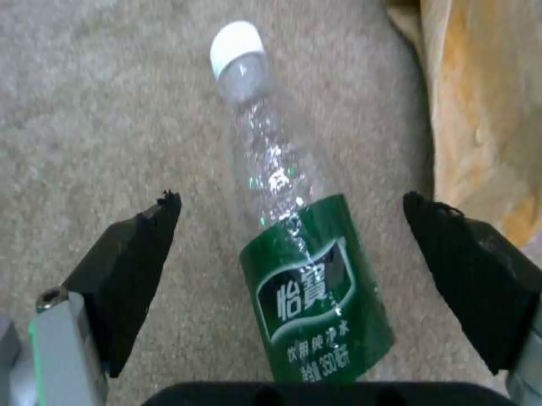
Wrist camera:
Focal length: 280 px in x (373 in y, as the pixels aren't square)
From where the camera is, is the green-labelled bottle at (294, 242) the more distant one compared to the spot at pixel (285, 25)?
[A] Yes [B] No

[B] No

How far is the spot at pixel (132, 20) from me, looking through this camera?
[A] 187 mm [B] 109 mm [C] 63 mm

[A] 187 mm

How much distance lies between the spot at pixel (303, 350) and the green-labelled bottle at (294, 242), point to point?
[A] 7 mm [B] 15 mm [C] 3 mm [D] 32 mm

[D] 32 mm

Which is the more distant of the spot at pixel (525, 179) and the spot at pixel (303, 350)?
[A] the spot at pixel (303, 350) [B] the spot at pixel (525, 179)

[B] the spot at pixel (525, 179)

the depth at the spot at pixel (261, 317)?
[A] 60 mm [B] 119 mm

[B] 119 mm

